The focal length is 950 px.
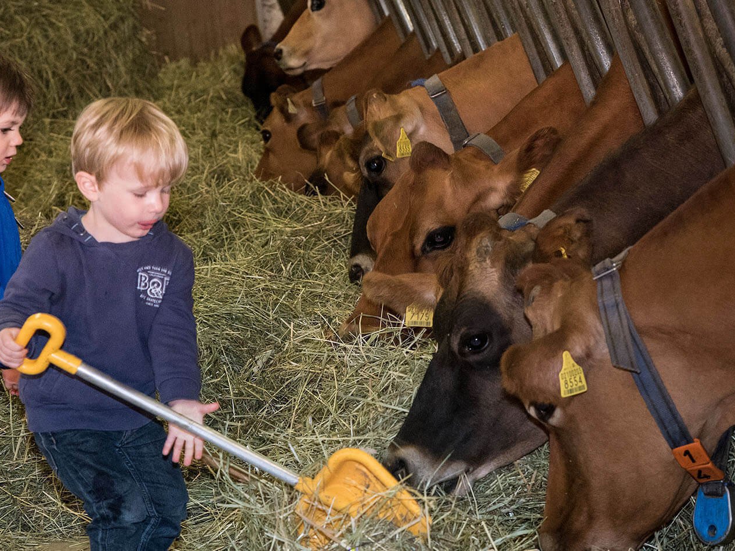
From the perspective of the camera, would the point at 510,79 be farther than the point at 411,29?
No

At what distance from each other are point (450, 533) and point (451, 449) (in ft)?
1.24

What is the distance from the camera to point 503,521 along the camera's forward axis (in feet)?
10.1

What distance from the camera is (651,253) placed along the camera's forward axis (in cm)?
259

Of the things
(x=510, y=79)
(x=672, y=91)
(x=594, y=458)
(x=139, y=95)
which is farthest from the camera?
(x=139, y=95)

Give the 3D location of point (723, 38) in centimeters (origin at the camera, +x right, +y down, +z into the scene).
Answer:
(126, -84, 332)

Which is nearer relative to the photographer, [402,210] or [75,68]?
[402,210]

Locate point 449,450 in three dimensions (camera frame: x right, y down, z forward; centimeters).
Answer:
(27, 57, 309)

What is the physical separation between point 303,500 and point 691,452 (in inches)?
42.2

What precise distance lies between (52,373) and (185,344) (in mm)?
391

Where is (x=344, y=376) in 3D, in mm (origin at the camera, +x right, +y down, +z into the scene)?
(-91, 411, 3852)

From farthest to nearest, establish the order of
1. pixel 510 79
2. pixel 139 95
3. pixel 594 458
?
pixel 139 95 > pixel 510 79 > pixel 594 458

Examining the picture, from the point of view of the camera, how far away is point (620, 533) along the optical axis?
8.73 ft

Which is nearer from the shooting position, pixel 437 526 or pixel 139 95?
pixel 437 526

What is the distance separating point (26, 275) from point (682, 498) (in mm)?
1980

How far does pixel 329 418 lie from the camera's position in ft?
11.8

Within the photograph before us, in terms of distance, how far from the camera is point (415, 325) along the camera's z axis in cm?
366

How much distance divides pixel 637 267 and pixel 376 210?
213 cm

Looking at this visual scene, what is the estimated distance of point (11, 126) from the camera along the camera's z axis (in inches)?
126

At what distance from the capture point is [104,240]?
2809 mm

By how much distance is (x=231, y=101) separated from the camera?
8.77 m

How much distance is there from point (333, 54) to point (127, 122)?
595cm

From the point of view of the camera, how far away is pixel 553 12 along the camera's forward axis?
4977 millimetres
